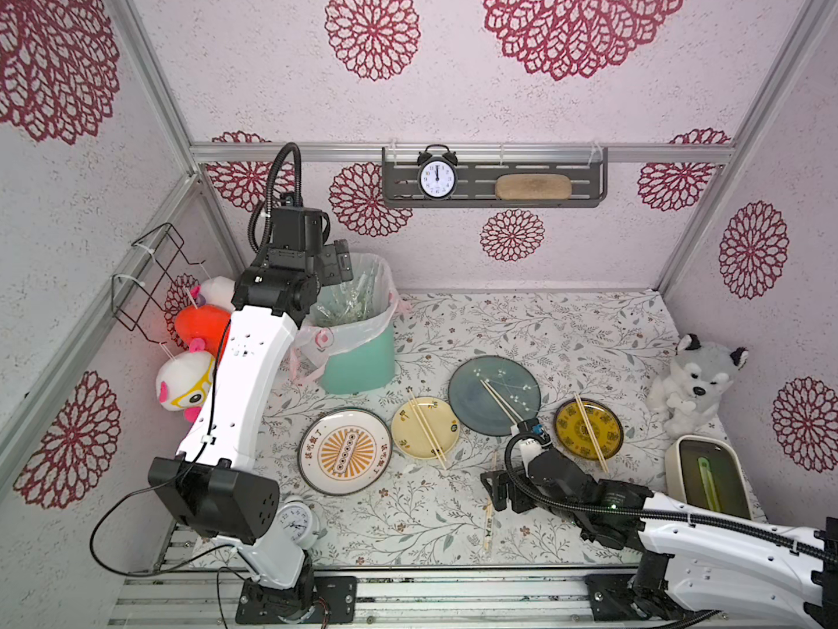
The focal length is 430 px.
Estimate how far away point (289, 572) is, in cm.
62.9
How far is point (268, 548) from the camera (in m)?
0.561
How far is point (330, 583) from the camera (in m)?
0.769
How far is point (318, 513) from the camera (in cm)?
85.2
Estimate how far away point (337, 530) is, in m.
0.834
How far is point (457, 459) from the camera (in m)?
0.923
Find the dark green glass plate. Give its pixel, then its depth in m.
(472, 405), 0.995 m
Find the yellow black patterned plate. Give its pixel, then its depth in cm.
(571, 430), 96.3 cm
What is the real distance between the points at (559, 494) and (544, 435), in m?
0.112
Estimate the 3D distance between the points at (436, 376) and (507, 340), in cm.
21.6
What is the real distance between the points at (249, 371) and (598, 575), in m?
0.717
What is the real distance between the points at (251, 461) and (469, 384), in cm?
62.1
